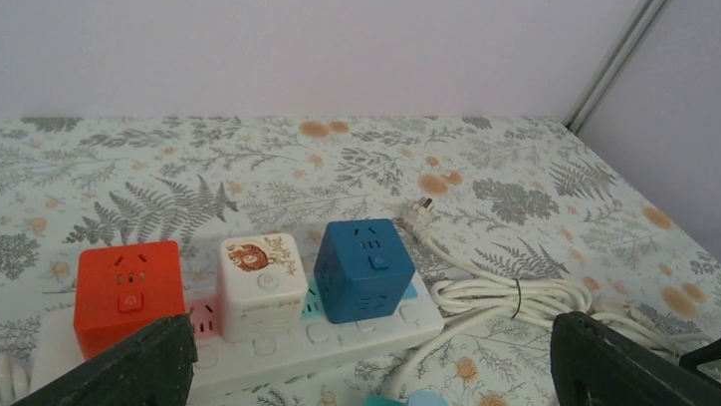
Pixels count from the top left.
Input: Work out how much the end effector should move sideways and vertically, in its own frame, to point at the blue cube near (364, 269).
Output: left: 0.2cm; down: 12.3cm
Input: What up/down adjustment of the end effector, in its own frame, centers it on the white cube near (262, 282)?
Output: down: 11.4cm
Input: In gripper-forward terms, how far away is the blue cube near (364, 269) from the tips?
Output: 19.1cm
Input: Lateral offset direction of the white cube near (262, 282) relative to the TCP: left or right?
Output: left
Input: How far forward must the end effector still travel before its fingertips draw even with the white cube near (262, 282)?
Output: 16.3cm
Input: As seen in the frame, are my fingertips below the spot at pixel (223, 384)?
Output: no
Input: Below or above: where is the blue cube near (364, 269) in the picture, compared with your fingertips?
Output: above
